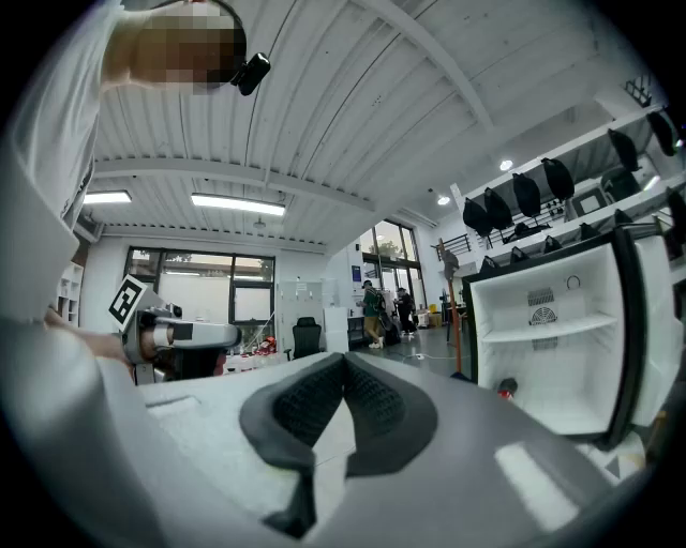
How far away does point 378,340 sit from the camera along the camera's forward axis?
3.216 m

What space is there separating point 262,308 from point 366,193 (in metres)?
3.013

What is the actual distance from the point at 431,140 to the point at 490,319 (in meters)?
2.000

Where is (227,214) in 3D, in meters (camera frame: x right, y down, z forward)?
(-2.064, -1.030, 2.402)

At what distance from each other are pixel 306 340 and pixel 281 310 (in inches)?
28.80

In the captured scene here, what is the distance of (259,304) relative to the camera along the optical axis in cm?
318.0

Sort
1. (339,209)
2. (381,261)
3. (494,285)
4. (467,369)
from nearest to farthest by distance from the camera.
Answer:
(494,285) → (467,369) → (339,209) → (381,261)

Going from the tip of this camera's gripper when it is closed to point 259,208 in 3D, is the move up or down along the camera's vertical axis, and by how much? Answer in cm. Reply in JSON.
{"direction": "up", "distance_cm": 87.4}

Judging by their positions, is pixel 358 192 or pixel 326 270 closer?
pixel 358 192

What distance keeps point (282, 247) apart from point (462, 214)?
133.08 inches

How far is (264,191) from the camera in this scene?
6.637ft

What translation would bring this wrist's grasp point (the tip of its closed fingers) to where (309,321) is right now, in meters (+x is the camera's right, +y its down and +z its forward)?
(-0.612, 0.809, 2.623)

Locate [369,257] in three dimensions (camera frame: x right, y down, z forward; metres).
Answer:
(0.751, -0.464, 4.844)

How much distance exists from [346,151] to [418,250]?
542.2 cm

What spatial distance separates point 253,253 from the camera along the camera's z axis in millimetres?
3303

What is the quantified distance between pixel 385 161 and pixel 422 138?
0.521 m

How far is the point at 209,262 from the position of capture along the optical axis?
9.383 ft

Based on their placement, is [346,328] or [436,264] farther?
[436,264]

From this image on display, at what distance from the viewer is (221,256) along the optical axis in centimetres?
301.1

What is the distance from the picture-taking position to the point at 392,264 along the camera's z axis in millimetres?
5294

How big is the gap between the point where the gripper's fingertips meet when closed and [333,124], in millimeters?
1914

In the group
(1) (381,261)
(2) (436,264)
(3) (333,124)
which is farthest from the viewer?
(2) (436,264)

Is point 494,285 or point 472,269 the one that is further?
point 472,269

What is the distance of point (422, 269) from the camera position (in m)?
5.911

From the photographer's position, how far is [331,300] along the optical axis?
364.5 centimetres

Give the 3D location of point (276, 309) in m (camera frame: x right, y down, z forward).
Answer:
(-1.352, 0.736, 3.002)

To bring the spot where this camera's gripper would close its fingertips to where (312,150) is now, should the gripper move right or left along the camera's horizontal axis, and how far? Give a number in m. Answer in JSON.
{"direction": "left", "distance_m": 0.352}
